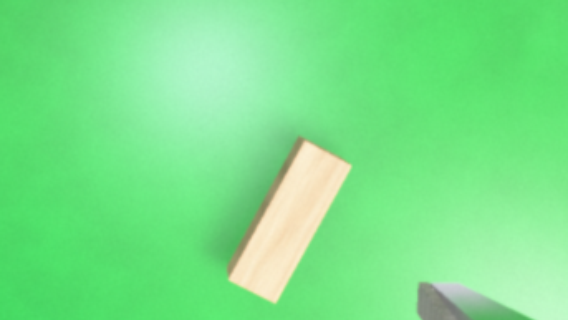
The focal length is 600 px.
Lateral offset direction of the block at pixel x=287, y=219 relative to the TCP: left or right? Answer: I'd say right.
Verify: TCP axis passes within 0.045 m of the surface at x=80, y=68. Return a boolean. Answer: False
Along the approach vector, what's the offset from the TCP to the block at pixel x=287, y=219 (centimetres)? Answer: About 10.7 cm.
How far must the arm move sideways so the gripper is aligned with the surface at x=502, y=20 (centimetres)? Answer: Maybe 12.6 cm to the right.
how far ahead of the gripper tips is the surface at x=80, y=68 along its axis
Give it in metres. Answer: Around 0.121 m to go.
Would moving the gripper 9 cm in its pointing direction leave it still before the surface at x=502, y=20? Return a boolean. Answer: True
